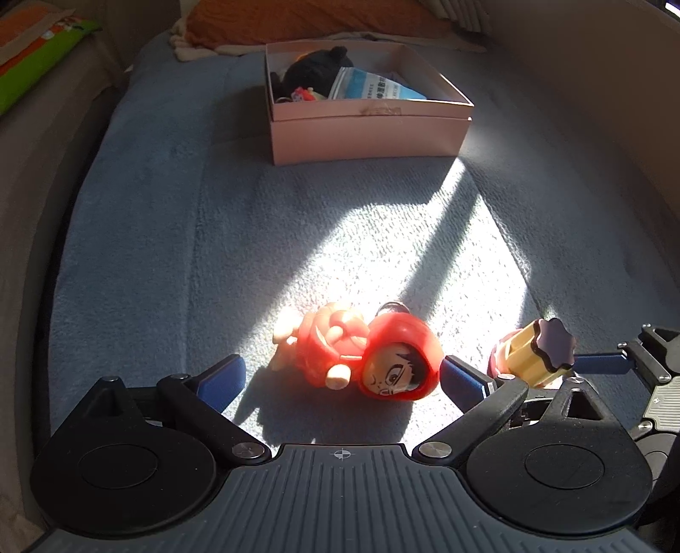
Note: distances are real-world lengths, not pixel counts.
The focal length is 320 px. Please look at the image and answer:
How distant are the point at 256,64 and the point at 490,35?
60.1 cm

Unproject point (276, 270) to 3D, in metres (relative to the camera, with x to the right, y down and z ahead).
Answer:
(-0.047, -0.008, 0.223)

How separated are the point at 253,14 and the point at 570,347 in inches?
29.00

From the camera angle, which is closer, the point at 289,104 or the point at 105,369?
the point at 105,369

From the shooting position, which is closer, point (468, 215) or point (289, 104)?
point (289, 104)

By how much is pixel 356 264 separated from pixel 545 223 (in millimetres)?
206

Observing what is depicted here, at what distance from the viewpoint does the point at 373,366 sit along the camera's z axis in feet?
0.495

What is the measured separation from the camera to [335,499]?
0.162 ft

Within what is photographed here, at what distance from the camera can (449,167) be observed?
0.306 m

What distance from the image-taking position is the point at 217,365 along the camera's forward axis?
0.114 m

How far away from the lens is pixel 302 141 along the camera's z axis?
268 millimetres

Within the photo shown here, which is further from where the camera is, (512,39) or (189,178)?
(512,39)

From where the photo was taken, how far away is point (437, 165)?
1.005 feet

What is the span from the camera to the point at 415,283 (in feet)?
0.757

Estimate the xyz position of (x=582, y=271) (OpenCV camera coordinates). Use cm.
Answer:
(23.1, -1.0, 24.4)

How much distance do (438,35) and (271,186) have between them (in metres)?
0.618

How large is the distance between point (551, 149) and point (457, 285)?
31.3 cm

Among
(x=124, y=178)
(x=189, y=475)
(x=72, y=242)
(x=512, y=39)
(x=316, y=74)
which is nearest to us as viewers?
(x=189, y=475)

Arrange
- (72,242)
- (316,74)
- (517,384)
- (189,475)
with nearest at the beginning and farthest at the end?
(189,475)
(517,384)
(72,242)
(316,74)

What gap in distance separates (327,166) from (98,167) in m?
0.270

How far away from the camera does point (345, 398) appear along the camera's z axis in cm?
18.2

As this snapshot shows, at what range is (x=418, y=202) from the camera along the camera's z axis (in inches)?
10.81

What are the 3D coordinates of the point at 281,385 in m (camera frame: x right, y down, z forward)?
(-0.037, 0.062, 0.182)
